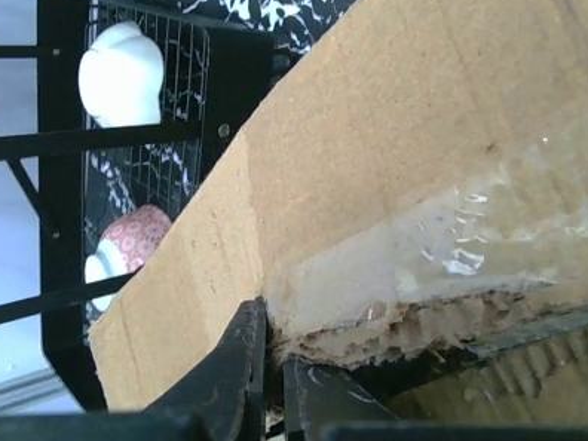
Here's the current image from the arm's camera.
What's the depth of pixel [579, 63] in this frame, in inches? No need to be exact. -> 3 inches.
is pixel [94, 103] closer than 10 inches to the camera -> No.
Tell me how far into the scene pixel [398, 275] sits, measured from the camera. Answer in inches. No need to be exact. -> 4 inches.
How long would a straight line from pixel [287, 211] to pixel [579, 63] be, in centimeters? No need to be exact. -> 7 centimeters.
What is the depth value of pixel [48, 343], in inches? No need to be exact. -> 26 inches.
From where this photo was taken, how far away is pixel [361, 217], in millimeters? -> 108 millimeters.
